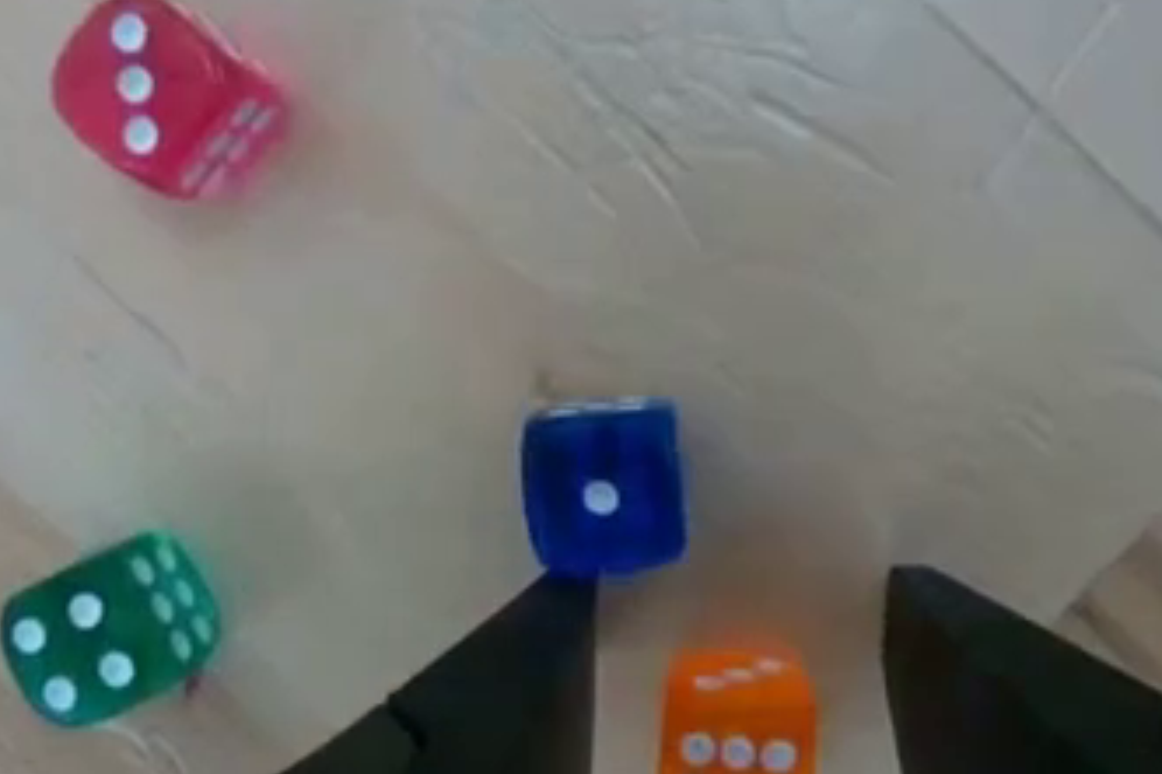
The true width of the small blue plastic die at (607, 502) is 0.5 inches.
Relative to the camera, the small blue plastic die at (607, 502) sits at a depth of 3.9 inches.
